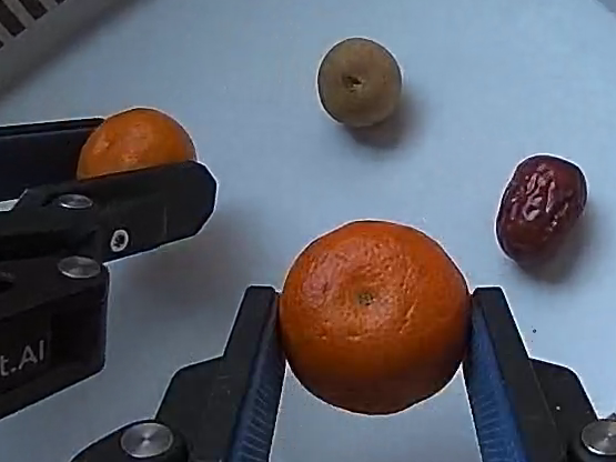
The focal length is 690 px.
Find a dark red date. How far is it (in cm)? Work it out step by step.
Location: (543, 201)
Endpoints: (515, 258), (564, 160)
Span in pixels = sqrt((564 - 515)^2 + (258 - 160)^2) = 110 px
True span: about 2.7 cm
Depth = focal length * true span / span in pixels = 690 * 2.7 / 110 = 16.9 cm
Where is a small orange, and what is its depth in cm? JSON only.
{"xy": [370, 297], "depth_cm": 10.7}
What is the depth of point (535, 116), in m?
0.192
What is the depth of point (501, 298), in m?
0.115
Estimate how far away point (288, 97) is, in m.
0.214
